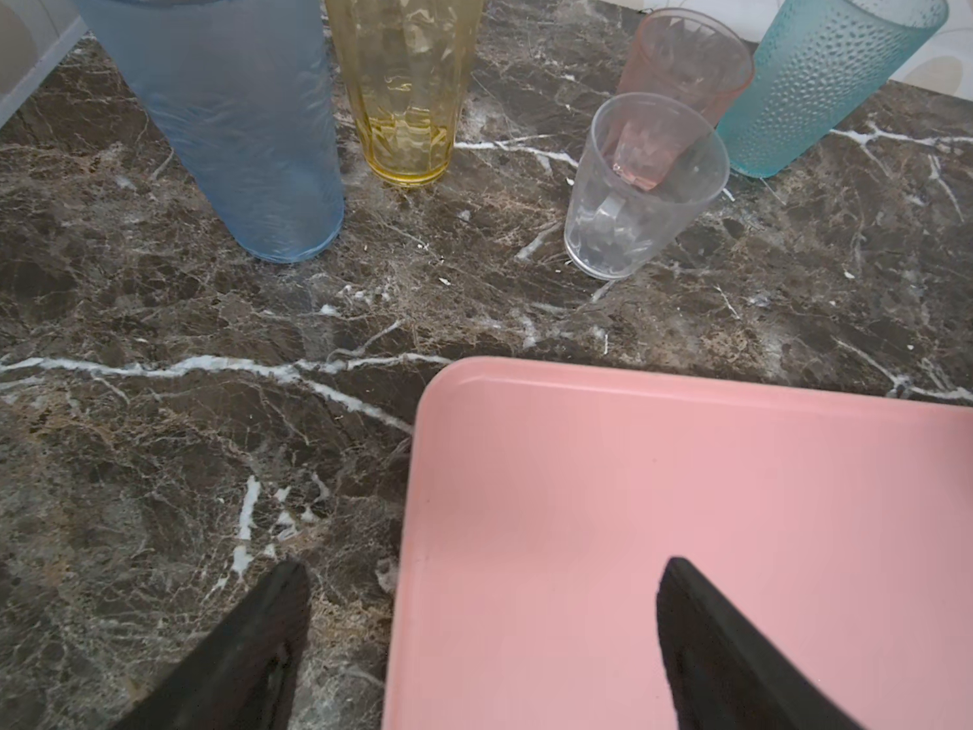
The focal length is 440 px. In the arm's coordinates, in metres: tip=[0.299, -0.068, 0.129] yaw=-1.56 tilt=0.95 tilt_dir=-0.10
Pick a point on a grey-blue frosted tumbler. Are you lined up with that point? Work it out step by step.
Grey-blue frosted tumbler: at (237, 116)
Where the gripper would land if lowered straight down: (437, 586)
Gap right in the picture ≈ -0.088 m
Gap up in the picture ≈ 0.150 m
Picture right, in the arm's axes = (cos(yaw), sin(yaw)) = (cos(-1.56), sin(-1.56)) = (0.011, -1.000)
Picture up, in the arm's axes = (-sin(yaw), cos(yaw)) = (1.000, 0.011)
Move = gap right × picture right + gap up × picture up = -0.088 × (0.011, -1.000) + 0.150 × (1.000, 0.011) = (0.149, 0.090) m
New position = tip + move = (0.299, -0.068) + (0.149, 0.090) = (0.448, 0.022) m
Length of the move = √(0.149² + 0.090²) = 0.174 m
Lined up (within 0.02 m)? 0.174 ≥ 0.02, so no
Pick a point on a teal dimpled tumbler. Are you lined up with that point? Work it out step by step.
Teal dimpled tumbler: at (822, 60)
Where the gripper would land if lowered straight down: (437, 586)
Gap right in the picture ≈ 0.212 m
Gap up in the picture ≈ 0.256 m
Picture right, in the arm's axes = (cos(yaw), sin(yaw)) = (cos(-1.56), sin(-1.56)) = (0.011, -1.000)
Picture up, in the arm's axes = (-sin(yaw), cos(yaw)) = (1.000, 0.011)
Move = gap right × picture right + gap up × picture up = 0.212 × (0.011, -1.000) + 0.256 × (1.000, 0.011) = (0.258, -0.209) m
New position = tip + move = (0.299, -0.068) + (0.258, -0.209) = (0.557, -0.277) m
Length of the move = √(0.258² + (-0.209)²) = 0.332 m
Lined up (within 0.02 m)? 0.332 ≥ 0.02, so no
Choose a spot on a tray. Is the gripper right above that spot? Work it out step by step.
Tray: at (774, 488)
Where the gripper would land if lowered straight down: (437, 586)
Gap right in the picture ≈ 0.180 m
Gap up in the picture ≈ 0.041 m
Picture right, in the arm's axes = (cos(yaw), sin(yaw)) = (cos(-1.56), sin(-1.56)) = (0.011, -1.000)
Picture up, in the arm's axes = (-sin(yaw), cos(yaw)) = (1.000, 0.011)
Move = gap right × picture right + gap up × picture up = 0.180 × (0.011, -1.000) + 0.041 × (1.000, 0.011) = (0.043, -0.180) m
New position = tip + move = (0.299, -0.068) + (0.043, -0.180) = (0.342, -0.248) m
Length of the move = √(0.043² + (-0.180)²) = 0.185 m
Lined up (within 0.02 m)? 0.185 ≥ 0.02, so no
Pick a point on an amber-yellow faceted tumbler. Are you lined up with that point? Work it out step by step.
Amber-yellow faceted tumbler: at (407, 60)
Where the gripper would land if lowered straight down: (437, 586)
Gap right in the picture ≈ -0.029 m
Gap up in the picture ≈ 0.218 m
Picture right, in the arm's axes = (cos(yaw), sin(yaw)) = (cos(-1.56), sin(-1.56)) = (0.011, -1.000)
Picture up, in the arm's axes = (-sin(yaw), cos(yaw)) = (1.000, 0.011)
Move = gap right × picture right + gap up × picture up = -0.029 × (0.011, -1.000) + 0.218 × (1.000, 0.011) = (0.218, 0.031) m
New position = tip + move = (0.299, -0.068) + (0.218, 0.031) = (0.517, -0.037) m
Length of the move = √(0.218² + 0.031²) = 0.220 m
Lined up (within 0.02 m)? 0.220 ≥ 0.02, so no
